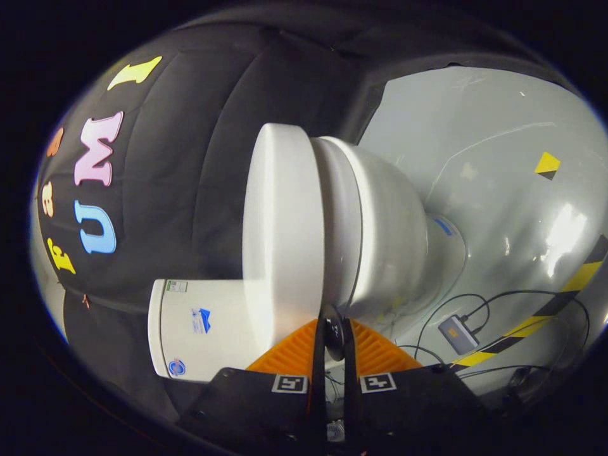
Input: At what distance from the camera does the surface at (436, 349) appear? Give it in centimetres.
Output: 33.0 cm
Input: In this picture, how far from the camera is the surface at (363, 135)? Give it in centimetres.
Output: 76.0 cm
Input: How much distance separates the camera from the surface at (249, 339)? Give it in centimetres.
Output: 40.4 cm
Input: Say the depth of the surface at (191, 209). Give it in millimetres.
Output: 770 mm
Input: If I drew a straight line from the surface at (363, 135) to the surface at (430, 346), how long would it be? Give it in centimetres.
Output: 87.9 cm
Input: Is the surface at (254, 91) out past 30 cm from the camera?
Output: yep
